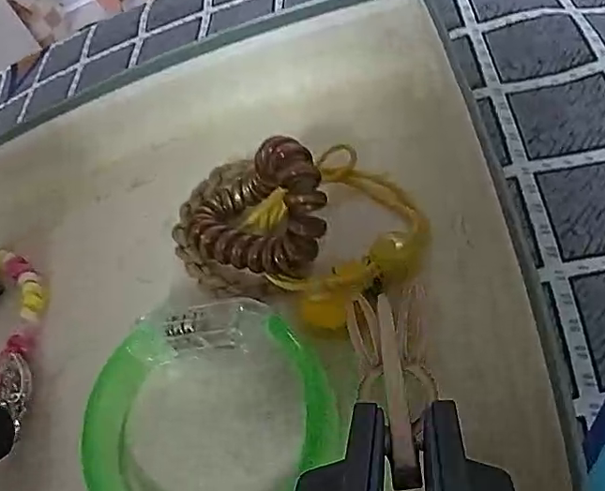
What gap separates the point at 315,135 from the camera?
0.205 meters

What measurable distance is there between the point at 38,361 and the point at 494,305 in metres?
0.158

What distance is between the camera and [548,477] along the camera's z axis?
11.6 cm

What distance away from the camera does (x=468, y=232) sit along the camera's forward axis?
0.530ft

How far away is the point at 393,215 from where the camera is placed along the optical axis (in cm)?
17.4

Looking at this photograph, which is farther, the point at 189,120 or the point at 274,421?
the point at 189,120

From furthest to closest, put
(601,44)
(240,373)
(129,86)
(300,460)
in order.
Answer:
(129,86), (601,44), (240,373), (300,460)

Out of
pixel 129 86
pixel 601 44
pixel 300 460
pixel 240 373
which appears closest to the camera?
pixel 300 460

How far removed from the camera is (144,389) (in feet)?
0.554

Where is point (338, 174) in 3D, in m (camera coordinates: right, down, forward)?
(0.011, -0.023, 0.188)

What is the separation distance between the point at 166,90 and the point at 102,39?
0.138m

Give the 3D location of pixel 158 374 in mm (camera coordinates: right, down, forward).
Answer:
(-45, 39, 170)

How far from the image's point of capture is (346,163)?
193 millimetres

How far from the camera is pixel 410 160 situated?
0.604 feet

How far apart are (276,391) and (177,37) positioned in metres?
0.219

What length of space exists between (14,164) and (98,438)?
0.154m

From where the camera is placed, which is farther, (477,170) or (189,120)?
(189,120)

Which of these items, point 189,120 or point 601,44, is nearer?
point 601,44

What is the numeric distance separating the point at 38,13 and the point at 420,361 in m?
1.954

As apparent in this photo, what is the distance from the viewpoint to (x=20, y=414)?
18.3 cm

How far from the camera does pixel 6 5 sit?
5.038ft

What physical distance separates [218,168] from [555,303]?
121 millimetres

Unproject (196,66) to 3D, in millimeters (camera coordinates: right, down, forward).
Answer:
(-43, -70, 218)
